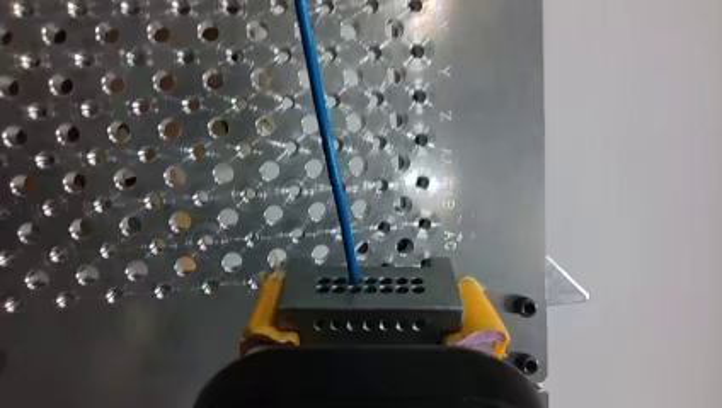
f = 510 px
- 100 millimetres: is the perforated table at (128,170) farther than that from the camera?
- yep
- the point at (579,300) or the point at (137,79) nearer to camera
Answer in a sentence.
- Depth-wise, of the point at (579,300) and the point at (137,79), the nearer is the point at (137,79).
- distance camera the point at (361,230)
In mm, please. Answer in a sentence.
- The z-distance from the camera to the point at (361,230) is 238 millimetres.
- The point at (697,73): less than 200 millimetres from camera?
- nope
